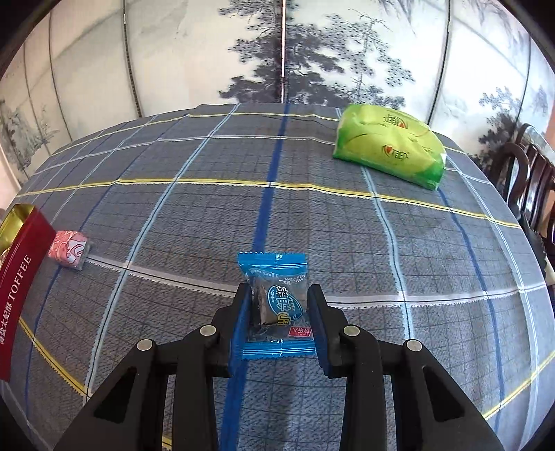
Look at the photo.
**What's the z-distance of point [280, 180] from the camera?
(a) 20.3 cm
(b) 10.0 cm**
a

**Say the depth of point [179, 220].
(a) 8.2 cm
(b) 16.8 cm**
b

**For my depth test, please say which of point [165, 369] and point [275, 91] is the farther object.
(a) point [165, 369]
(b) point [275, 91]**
b

